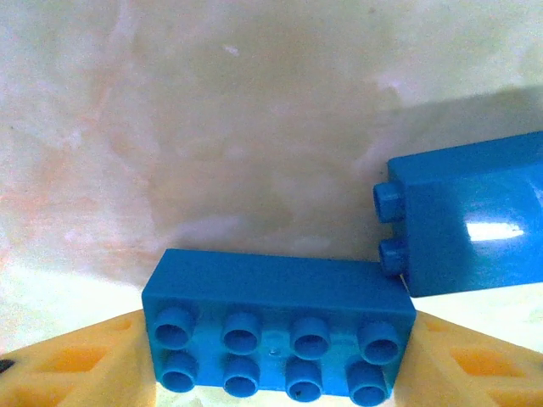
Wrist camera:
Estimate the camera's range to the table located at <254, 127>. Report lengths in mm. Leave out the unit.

80

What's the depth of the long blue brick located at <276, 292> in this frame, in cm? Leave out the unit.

8.1

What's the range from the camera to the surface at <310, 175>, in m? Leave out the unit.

0.085

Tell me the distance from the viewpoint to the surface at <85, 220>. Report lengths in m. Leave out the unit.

0.095

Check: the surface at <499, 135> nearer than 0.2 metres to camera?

yep

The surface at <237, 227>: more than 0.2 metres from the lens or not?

nope

